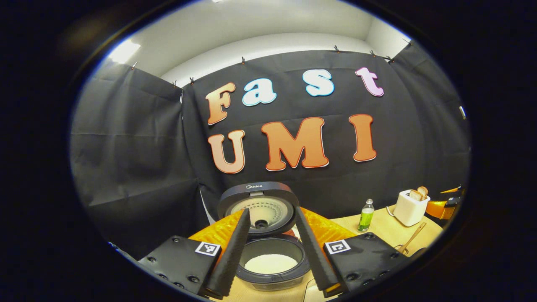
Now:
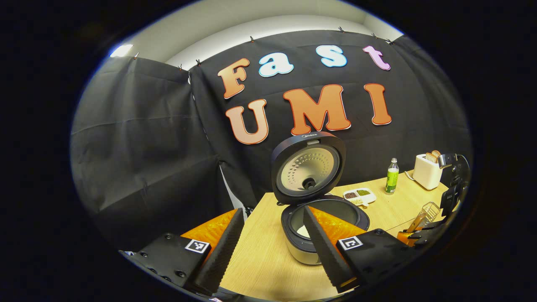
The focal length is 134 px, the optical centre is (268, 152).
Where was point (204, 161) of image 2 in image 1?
[184, 183]
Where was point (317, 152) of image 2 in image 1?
[264, 201]
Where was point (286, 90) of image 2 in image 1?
[265, 122]
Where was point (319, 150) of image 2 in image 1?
[266, 200]
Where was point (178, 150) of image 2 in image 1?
[159, 169]
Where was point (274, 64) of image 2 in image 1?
[257, 92]
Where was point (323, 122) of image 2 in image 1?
[299, 159]
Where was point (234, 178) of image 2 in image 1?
[212, 202]
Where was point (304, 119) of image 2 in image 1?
[280, 155]
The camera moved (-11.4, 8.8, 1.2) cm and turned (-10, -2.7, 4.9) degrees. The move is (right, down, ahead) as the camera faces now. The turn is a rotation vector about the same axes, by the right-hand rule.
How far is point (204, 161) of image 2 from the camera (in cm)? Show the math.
In image 1: (184, 183)
Lens distortion: too large to triangulate
Depth ~ 93.5 cm
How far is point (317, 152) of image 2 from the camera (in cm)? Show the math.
In image 1: (264, 201)
Lens distortion: too large to triangulate
Depth ~ 33.6 cm
